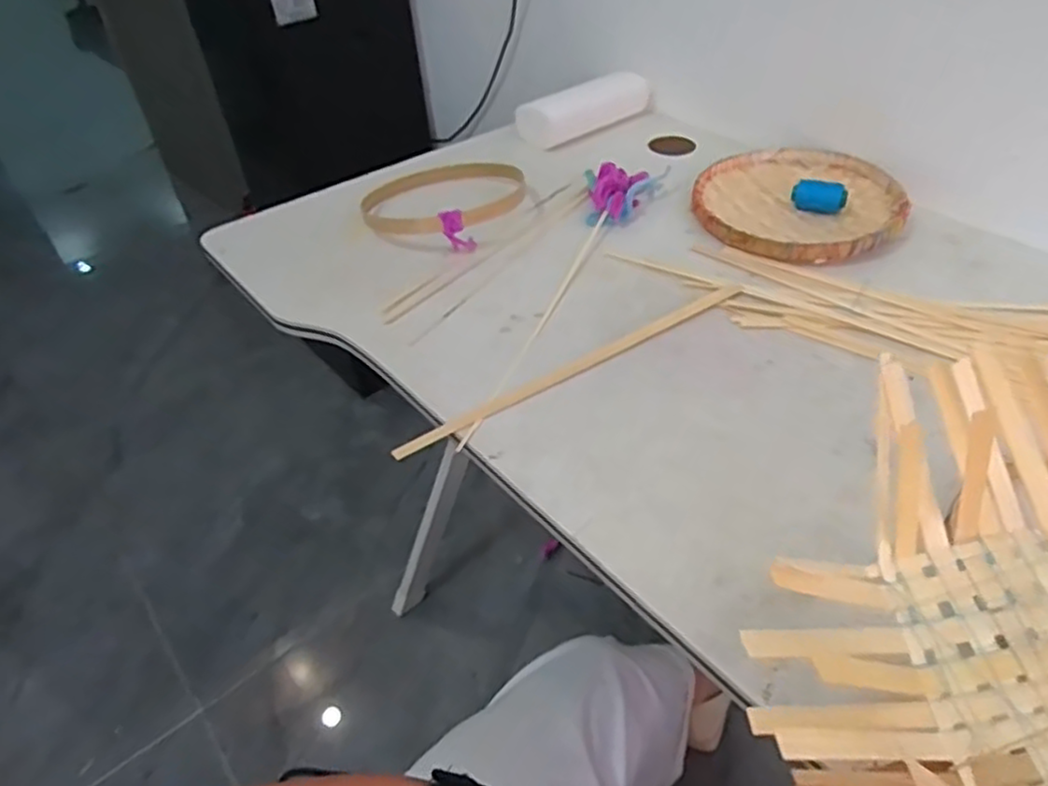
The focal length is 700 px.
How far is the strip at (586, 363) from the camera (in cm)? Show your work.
Endpoints: (393, 458), (736, 287)
Real span ≈ 31.2 cm
Apparent span = √((736 − 393)² + (458 − 287)²) = 383 px
Depth = focal length × real span ÷ apparent span = 700 × 31.2 ÷ 383 = 57.0 cm
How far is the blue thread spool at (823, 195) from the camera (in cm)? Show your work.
Endpoints: (790, 193), (847, 200)
Real span ≈ 6.0 cm
Apparent span = √((847 − 790)² + (200 − 193)²) = 57 px
Depth = focal length × real span ÷ apparent span = 700 × 6.0 ÷ 57 = 73.7 cm
